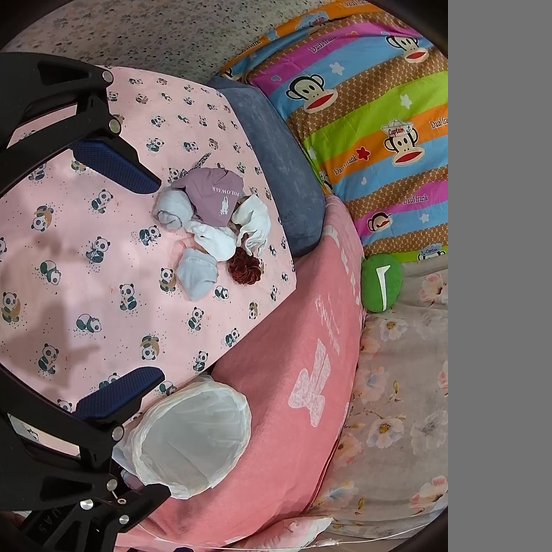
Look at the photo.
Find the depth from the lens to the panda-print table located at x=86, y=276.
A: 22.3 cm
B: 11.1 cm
A
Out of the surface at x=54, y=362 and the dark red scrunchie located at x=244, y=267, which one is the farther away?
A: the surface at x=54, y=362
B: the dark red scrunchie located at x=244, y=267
B
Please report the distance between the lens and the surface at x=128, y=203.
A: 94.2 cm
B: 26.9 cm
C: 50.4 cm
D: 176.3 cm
B
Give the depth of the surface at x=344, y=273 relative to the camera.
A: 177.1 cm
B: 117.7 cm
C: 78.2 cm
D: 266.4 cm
C
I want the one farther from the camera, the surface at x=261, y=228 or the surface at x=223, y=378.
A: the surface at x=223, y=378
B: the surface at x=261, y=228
A
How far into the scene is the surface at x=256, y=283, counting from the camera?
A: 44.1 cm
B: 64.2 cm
A
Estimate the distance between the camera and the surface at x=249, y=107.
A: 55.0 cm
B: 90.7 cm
A
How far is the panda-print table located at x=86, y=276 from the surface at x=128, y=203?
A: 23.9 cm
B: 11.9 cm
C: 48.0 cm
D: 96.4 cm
B
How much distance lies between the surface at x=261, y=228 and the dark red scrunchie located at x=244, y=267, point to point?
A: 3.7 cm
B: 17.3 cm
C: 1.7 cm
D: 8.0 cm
D
